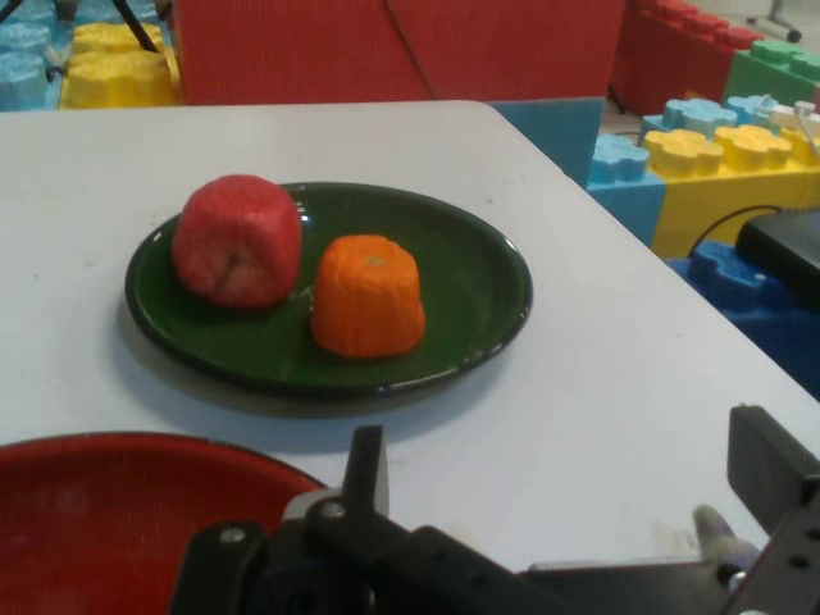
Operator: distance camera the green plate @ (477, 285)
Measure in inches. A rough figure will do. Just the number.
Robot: 19
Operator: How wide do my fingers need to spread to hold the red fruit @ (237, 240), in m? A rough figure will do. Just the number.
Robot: 0.07
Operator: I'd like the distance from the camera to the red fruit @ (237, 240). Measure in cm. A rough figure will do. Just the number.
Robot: 41
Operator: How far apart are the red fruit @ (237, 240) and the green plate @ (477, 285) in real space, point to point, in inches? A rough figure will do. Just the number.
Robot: 6
